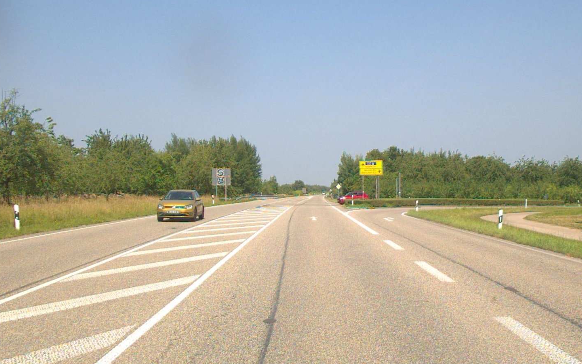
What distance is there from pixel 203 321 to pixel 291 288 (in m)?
2.76

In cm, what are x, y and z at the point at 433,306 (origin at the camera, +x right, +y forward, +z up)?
(191, 875, -159)

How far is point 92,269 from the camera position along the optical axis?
41.2 feet

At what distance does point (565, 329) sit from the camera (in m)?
7.26

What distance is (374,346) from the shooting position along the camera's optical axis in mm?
6525

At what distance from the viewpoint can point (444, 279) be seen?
11.1 meters

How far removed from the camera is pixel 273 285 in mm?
10492

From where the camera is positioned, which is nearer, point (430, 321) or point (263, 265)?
point (430, 321)

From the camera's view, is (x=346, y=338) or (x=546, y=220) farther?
(x=546, y=220)

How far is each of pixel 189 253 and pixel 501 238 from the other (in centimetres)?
1084

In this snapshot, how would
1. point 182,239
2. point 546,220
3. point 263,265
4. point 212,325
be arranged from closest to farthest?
point 212,325 → point 263,265 → point 182,239 → point 546,220

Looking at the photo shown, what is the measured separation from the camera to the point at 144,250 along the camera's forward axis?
53.2 ft

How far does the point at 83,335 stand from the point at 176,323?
1.05 m

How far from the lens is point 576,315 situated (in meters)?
8.06

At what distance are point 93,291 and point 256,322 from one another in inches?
129

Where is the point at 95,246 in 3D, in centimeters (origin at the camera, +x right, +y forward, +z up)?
(-509, 1747, -161)

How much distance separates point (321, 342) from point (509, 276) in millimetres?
6168

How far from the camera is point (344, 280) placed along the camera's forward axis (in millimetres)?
11087

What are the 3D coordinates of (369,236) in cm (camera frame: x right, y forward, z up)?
(259, 2179, -171)

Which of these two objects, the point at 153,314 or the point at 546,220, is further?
the point at 546,220

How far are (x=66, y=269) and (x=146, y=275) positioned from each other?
1875mm

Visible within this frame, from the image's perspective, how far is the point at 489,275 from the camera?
38.6ft

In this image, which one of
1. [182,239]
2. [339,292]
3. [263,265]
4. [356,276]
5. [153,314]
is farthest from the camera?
[182,239]
